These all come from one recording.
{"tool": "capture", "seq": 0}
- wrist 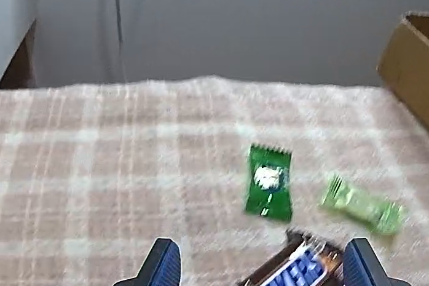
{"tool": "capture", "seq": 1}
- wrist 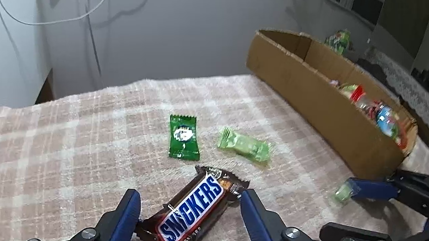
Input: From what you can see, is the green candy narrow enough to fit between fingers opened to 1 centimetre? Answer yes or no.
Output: No.
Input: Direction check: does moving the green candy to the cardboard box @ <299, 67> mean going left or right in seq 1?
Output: Right.
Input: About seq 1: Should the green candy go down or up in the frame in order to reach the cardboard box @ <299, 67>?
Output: Up.
